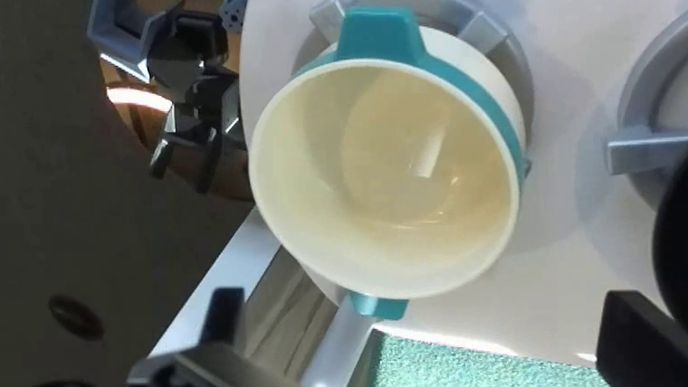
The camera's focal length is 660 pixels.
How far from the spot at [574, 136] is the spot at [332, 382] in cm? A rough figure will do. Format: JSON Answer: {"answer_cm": 24}
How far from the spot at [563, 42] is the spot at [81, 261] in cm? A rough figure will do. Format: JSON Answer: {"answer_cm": 196}
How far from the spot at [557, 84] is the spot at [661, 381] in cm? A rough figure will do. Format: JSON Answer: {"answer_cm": 22}
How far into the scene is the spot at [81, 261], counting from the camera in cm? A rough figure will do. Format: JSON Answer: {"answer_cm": 203}
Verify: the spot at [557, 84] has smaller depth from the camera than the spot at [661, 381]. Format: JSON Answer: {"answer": false}
